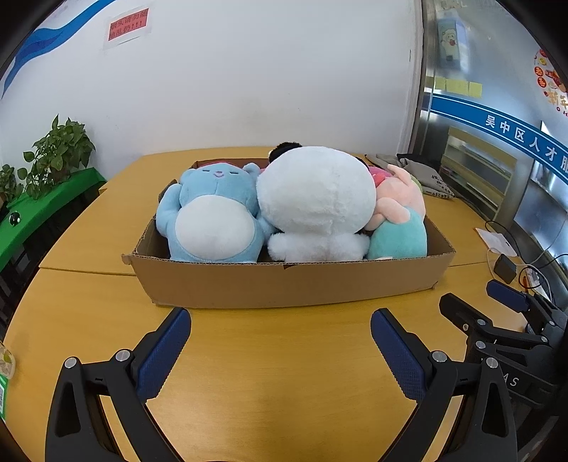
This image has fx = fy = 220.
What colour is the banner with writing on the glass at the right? The banner is blue with white writing.
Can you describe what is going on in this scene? A shallow cardboard box filled with soft plush toys sits on a yellow wooden surface, with black robot grippers reaching in from the bottom and right. Behind it are a pale wall and a glass panel with a blue banner, and there are leafy green plants on the left.
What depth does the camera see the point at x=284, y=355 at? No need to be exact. 0.22 m
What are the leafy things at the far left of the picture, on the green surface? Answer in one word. Plants
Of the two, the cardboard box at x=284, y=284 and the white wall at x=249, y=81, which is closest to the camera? the cardboard box
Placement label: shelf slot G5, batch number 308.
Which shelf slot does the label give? The label gives shelf slot G5.
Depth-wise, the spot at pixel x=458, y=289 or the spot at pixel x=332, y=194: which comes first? the spot at pixel x=332, y=194
